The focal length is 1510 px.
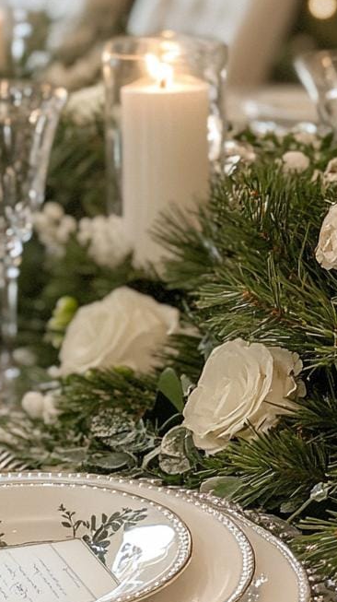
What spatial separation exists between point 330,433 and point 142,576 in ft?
0.53

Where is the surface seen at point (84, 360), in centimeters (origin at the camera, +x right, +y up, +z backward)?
(-5, -4, -94)

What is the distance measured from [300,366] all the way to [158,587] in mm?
189

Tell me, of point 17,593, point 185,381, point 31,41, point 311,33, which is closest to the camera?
point 17,593

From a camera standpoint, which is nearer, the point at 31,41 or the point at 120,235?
the point at 120,235

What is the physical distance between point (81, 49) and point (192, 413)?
0.90 meters

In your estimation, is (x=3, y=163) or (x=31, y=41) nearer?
(x=3, y=163)

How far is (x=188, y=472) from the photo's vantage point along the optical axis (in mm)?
844

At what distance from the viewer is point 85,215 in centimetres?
125

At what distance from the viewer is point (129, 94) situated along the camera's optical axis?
1067mm

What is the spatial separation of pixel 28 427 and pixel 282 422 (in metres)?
0.21

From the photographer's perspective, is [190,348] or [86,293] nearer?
[190,348]

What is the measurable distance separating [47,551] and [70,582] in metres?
0.04

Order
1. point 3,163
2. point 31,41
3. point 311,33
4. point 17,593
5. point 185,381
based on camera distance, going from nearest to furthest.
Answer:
point 17,593, point 185,381, point 3,163, point 31,41, point 311,33

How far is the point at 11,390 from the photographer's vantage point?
107 cm

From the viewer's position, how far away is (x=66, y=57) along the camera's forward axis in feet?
5.30

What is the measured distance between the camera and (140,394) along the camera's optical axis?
91 cm

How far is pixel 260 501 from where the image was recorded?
2.67 ft

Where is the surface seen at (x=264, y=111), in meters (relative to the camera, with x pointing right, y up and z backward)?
(0.09, 0.18, -1.41)

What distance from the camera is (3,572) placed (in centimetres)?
71

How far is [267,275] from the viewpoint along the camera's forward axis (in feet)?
2.72

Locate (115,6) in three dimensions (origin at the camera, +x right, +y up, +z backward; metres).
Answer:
(-0.13, 0.70, -3.61)

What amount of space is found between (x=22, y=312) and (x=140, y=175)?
21cm
